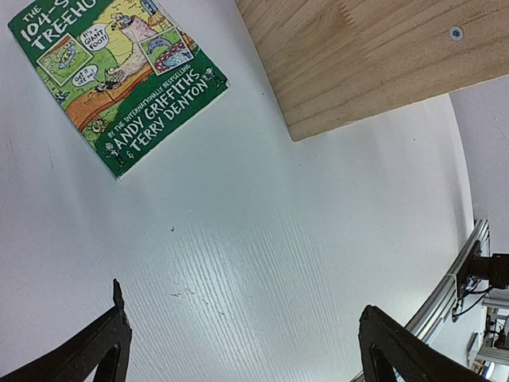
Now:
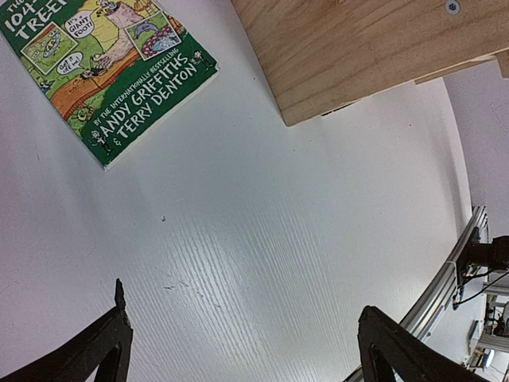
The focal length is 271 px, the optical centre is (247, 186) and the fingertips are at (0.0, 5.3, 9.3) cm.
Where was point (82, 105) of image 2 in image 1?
[96, 117]
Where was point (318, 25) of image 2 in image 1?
[326, 45]
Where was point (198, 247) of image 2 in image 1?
[205, 256]
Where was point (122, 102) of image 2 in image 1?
[135, 116]
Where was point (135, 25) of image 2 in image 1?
[149, 40]
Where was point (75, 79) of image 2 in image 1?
[89, 92]
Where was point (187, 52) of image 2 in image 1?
[199, 68]
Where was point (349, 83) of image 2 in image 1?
[355, 103]
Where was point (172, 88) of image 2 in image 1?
[184, 104]
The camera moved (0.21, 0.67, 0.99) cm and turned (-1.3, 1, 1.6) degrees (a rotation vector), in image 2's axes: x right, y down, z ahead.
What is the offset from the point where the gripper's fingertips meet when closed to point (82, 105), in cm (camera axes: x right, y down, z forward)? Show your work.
In image 1: (96, 117)
Lens distortion: too large to triangulate
Depth ~ 18.0 cm
Right of the camera ~ -13.0 cm
Down from the camera ~ -6.4 cm
From the fingertips = (right, down, depth) - fingertips = (-13.0, -6.4, 18.0) - (0.0, 5.3, 9.3) = (-13.0, -11.7, 8.7) cm
Would closing now pinch that exact spot? no
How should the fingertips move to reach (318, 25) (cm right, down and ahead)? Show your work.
In image 1: (326, 45)
Lens distortion: too large to triangulate
Depth ~ 20.2 cm
Right of the camera ~ 6.2 cm
Down from the camera ~ -13.9 cm
From the fingertips = (right, down, depth) - fingertips = (6.2, -13.9, 20.2) - (0.0, 5.3, 9.3) = (6.2, -19.2, 10.9) cm
Would closing now pinch that exact spot? no
